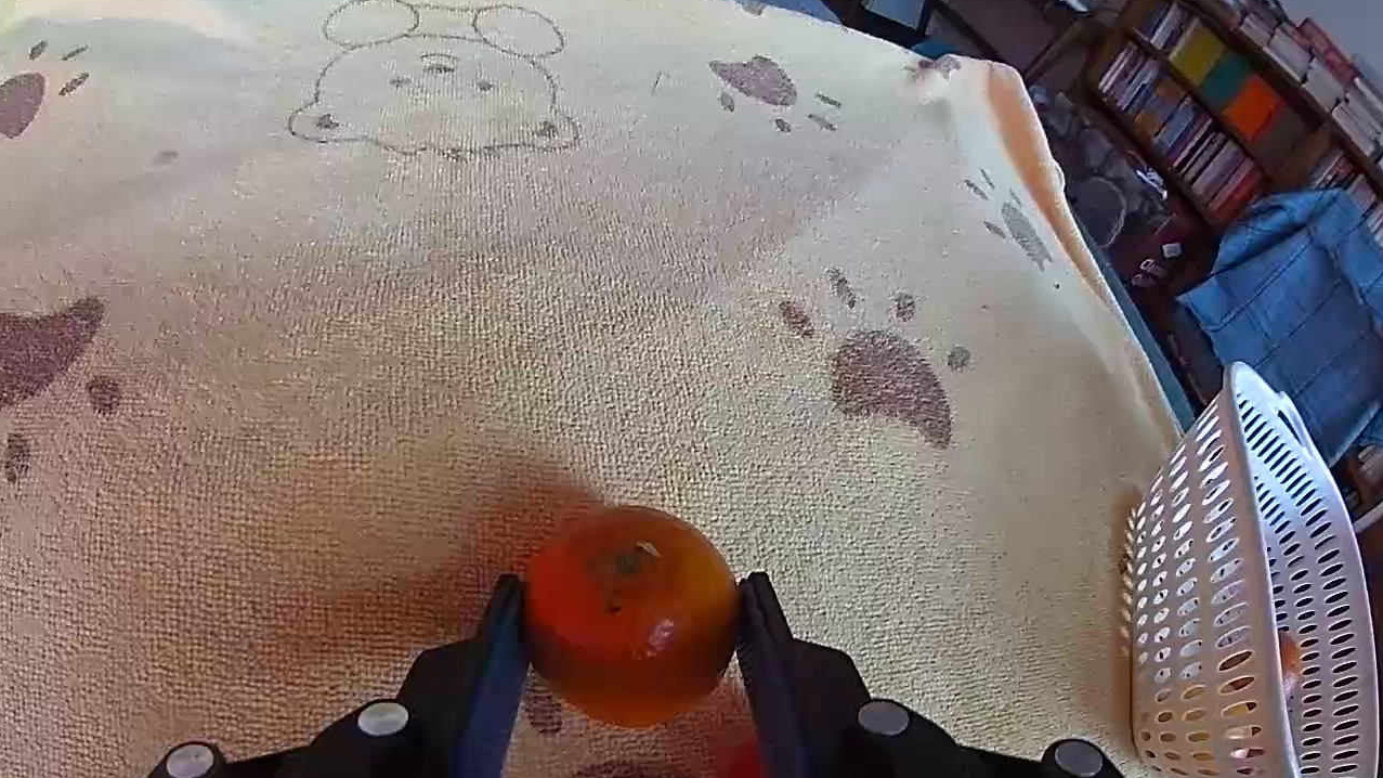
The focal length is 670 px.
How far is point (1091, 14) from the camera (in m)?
1.545
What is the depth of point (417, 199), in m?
0.178
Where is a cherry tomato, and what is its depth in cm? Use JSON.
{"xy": [629, 594], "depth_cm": 10.6}
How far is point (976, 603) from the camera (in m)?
0.166
